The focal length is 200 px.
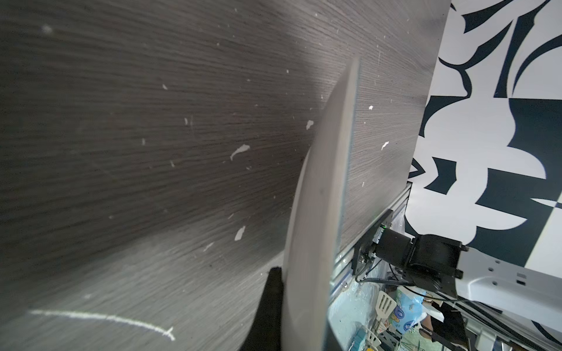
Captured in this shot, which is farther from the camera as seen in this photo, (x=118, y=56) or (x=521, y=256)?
(x=521, y=256)

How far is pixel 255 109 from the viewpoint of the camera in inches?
5.26

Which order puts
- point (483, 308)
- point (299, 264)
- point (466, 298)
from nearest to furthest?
point (299, 264), point (466, 298), point (483, 308)

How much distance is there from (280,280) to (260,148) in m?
0.087

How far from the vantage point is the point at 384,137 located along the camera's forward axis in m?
0.344

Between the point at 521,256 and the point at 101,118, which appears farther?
the point at 521,256

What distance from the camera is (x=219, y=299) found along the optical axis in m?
0.150

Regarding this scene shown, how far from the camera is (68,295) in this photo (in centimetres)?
8.5

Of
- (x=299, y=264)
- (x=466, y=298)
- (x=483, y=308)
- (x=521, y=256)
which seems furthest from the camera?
(x=483, y=308)

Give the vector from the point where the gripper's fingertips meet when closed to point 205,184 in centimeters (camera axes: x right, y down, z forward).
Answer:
(-5.0, -4.1, 2.6)

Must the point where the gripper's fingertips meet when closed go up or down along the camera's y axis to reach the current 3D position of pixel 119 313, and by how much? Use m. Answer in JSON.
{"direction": "down", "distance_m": 0.020}

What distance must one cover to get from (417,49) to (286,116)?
36.1 cm

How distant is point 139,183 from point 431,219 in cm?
77.1

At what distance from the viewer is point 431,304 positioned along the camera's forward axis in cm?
66.8

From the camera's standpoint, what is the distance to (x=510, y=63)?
467 mm

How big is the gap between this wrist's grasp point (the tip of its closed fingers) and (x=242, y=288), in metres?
0.093

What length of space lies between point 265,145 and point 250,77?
1.78 inches

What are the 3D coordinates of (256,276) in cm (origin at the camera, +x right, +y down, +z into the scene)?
(-2.9, 9.2, 17.7)

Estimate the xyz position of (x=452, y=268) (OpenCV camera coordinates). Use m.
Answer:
(0.267, 0.154, 0.319)

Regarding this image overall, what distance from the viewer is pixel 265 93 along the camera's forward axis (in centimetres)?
13.6

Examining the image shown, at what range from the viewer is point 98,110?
3.09 inches

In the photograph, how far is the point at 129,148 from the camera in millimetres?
89

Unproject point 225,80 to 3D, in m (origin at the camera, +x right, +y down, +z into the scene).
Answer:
(-0.036, -0.047, 0.113)

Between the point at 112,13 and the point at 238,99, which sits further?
the point at 238,99

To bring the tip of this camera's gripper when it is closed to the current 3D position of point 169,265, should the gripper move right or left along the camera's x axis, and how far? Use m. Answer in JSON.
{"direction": "left", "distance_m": 0.069}

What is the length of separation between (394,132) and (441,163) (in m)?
0.332

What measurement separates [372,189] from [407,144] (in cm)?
20.7
